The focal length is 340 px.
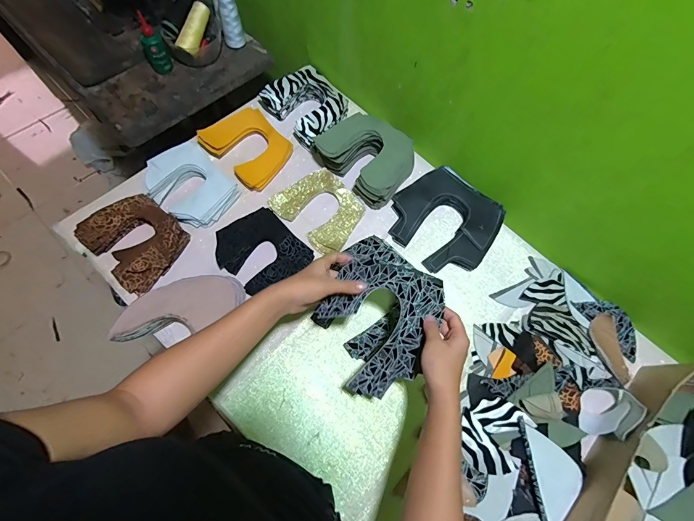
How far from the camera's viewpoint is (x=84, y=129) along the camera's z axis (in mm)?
1400

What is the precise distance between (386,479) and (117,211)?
0.624m

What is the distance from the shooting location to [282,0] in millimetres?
751

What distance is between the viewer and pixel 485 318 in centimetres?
61.3

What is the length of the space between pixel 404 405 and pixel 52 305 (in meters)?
1.447

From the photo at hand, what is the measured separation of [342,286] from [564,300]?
1.396 ft

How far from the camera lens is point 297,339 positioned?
0.577 meters

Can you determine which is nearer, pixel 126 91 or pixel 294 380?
pixel 294 380

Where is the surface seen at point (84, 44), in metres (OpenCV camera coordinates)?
(-0.575, -0.473, 0.754)

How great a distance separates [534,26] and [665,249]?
14.07 inches

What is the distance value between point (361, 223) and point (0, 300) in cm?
152.4

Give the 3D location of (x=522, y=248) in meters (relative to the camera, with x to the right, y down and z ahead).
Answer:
(0.339, -0.023, 0.666)

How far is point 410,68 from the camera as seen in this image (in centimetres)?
61.6

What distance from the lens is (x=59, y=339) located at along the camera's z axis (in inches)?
50.67

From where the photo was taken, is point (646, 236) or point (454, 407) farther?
point (646, 236)

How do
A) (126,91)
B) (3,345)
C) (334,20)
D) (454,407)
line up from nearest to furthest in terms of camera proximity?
(454,407) → (334,20) → (126,91) → (3,345)

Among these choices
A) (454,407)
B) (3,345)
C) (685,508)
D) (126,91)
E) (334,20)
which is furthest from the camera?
(3,345)

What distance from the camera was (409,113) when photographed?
2.251 feet

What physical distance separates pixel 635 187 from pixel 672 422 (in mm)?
363

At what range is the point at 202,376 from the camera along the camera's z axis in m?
0.383

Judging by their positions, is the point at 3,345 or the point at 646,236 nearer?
the point at 646,236

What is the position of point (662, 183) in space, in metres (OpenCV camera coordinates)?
(0.406, -0.099, 0.442)

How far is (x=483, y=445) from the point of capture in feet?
1.717
